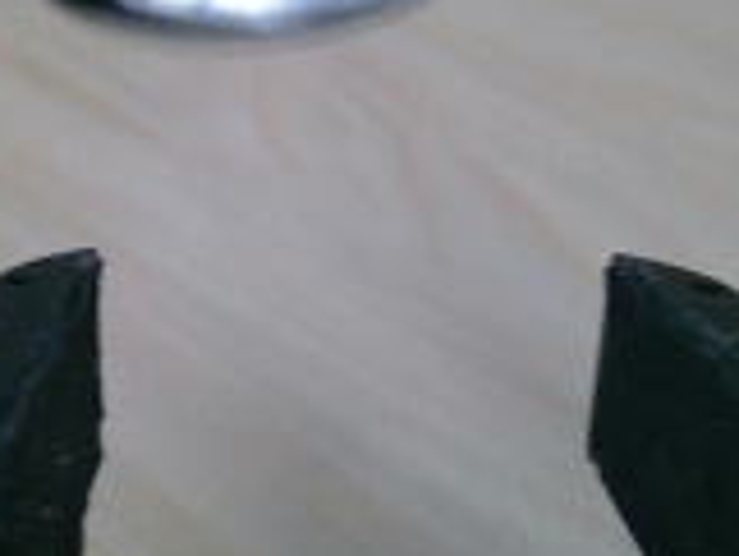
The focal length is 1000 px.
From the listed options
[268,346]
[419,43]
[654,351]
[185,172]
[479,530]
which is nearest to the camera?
[654,351]

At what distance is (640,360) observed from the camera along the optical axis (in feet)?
0.31

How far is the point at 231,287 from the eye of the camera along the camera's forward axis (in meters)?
0.20

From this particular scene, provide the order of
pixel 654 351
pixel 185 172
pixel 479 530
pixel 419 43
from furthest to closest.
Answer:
pixel 419 43
pixel 185 172
pixel 479 530
pixel 654 351

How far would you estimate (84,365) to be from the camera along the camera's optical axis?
0.291 ft

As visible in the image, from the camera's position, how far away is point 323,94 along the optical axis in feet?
0.75

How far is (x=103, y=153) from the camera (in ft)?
0.72

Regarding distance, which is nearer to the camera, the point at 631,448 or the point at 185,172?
the point at 631,448

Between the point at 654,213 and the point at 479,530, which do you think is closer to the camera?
the point at 479,530

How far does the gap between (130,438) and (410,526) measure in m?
0.05

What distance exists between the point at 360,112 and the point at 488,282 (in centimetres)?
5.2

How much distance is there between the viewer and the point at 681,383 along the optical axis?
3.49 inches

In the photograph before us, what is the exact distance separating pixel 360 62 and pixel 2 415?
0.18 meters

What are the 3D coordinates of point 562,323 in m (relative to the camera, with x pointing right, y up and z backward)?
(0.035, -0.008, -0.193)

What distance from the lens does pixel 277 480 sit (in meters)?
0.17

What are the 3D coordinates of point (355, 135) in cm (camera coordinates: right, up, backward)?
(-0.4, 3.1, -22.1)

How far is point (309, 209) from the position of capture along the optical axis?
0.21m

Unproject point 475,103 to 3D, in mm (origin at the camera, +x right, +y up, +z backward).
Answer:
(23, 39, -225)

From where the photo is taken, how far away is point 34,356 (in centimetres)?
7.6

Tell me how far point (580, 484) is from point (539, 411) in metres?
0.01

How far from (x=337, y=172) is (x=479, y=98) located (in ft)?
0.12

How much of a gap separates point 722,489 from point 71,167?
0.17 meters

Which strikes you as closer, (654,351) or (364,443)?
(654,351)
